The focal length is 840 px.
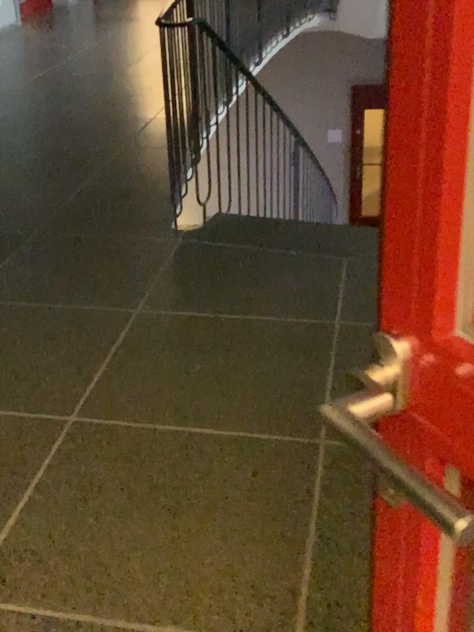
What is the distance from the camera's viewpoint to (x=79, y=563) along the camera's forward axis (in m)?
1.94

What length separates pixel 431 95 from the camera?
54 cm

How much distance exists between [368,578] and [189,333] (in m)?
1.48

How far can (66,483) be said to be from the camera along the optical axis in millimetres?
2187

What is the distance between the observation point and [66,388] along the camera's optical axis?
2.59m

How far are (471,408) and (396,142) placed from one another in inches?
7.6

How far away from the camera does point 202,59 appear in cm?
360

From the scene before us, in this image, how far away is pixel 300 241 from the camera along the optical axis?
11.6 feet

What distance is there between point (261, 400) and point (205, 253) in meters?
1.10

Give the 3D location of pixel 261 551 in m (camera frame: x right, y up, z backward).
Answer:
(0.05, -0.53, -1.96)

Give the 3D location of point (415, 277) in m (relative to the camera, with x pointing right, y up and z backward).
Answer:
(0.13, 0.03, -0.61)

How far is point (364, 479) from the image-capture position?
83.0 inches

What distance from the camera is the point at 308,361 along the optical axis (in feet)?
8.87

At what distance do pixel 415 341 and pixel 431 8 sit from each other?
24 cm

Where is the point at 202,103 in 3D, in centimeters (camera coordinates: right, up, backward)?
(-15, 91, -353)

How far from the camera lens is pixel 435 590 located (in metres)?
0.73

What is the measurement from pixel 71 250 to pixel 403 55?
122 inches
